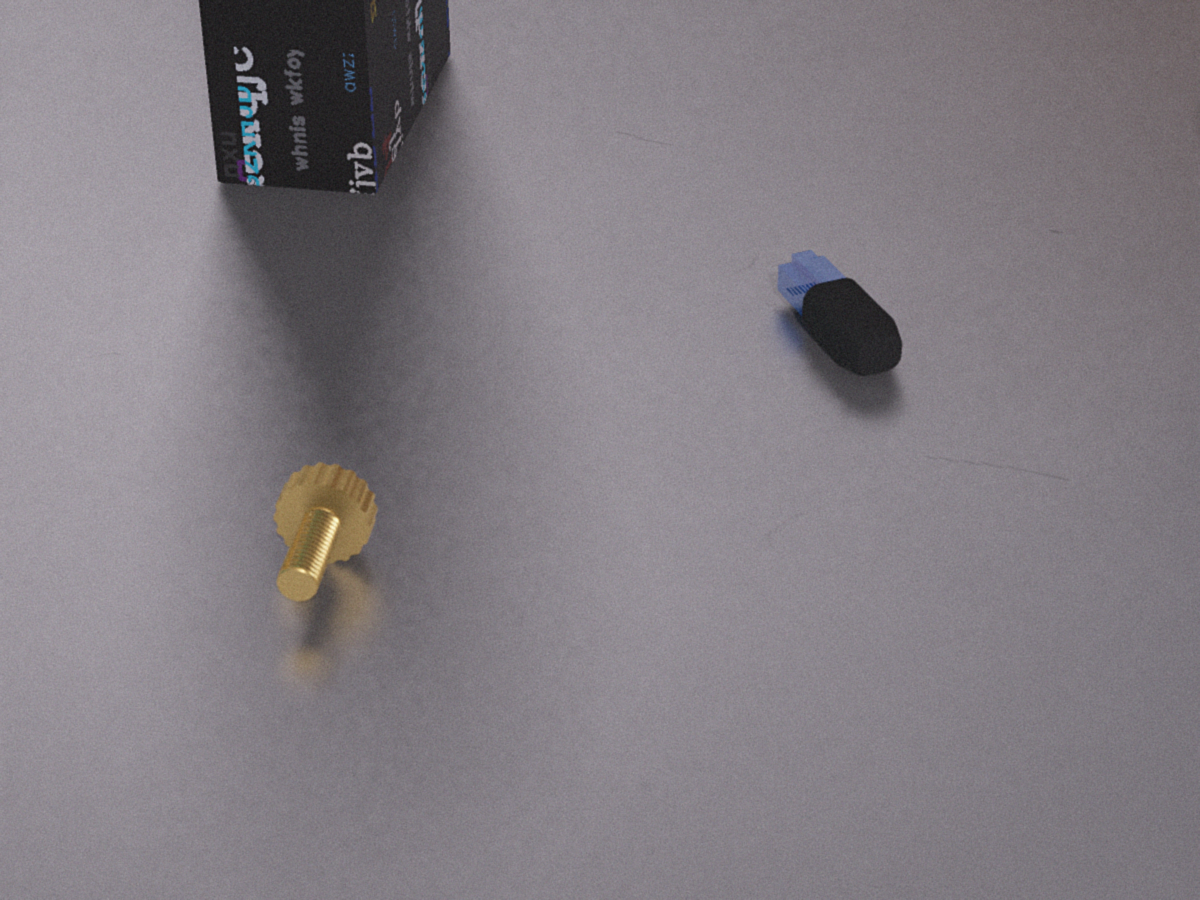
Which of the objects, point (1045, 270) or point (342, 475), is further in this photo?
point (1045, 270)

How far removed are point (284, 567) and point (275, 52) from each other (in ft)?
0.590

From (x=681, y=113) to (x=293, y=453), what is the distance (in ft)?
0.602

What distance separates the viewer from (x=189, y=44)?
68.4cm

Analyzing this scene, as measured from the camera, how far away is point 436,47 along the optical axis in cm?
65.8

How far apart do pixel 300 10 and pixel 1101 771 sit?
0.276m

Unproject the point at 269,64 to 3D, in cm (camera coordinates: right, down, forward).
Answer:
(-8.1, -9.4, 59.1)

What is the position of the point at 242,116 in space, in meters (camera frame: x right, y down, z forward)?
(-0.089, -0.083, 0.600)

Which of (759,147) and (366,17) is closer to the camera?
(366,17)

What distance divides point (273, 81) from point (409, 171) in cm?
4.4

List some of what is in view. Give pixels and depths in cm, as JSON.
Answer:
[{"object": "plug", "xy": [840, 314], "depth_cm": 53.4}]

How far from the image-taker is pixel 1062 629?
0.459 metres

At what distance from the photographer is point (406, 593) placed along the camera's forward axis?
1.539 ft

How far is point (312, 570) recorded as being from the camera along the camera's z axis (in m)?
0.455

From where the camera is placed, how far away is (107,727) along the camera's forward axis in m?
0.436

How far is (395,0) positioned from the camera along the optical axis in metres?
0.608

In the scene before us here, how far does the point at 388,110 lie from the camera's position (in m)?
0.611
